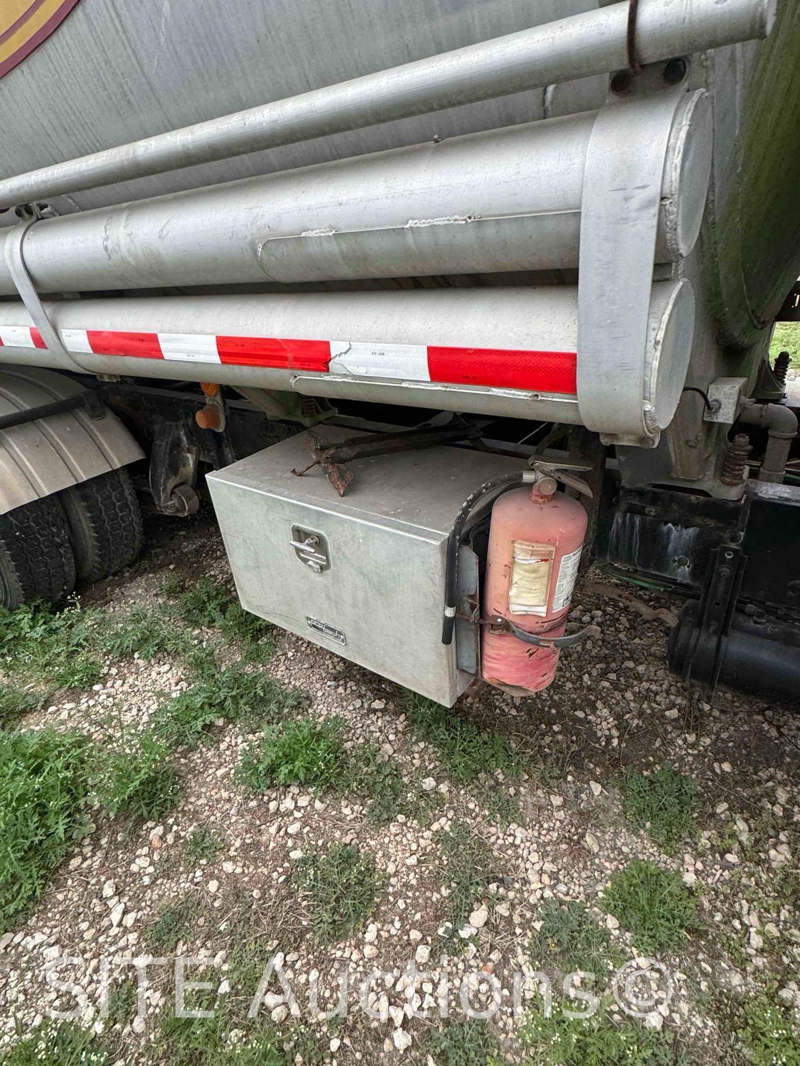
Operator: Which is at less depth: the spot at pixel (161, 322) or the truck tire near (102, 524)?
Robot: The spot at pixel (161, 322) is the nearer one.
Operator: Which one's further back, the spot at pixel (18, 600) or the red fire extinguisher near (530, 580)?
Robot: The spot at pixel (18, 600), it's more distant.
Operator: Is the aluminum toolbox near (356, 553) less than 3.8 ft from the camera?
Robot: No.
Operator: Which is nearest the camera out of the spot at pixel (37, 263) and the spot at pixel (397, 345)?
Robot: The spot at pixel (397, 345) is closer.
